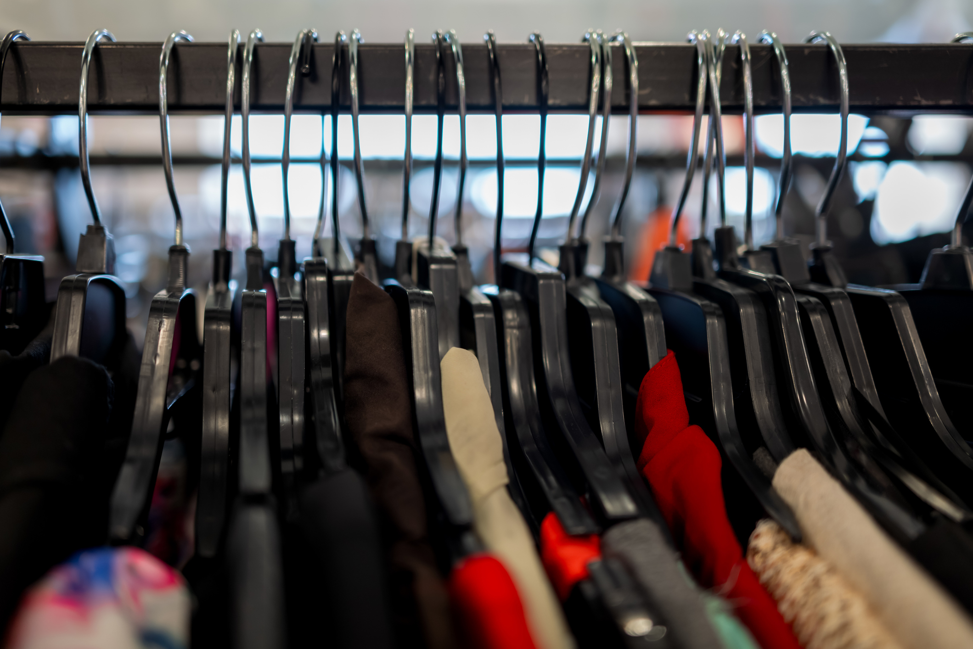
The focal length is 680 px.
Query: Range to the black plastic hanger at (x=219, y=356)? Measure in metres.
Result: 0.254 m from the camera.
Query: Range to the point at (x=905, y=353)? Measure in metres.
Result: 0.277 m from the camera.
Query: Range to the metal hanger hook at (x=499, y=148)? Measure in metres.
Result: 0.299 m from the camera.
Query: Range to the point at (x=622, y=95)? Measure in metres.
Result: 0.302 m from the camera.
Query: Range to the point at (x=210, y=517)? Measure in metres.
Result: 0.221 m from the camera.
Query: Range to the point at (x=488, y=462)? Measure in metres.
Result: 0.236 m from the camera.
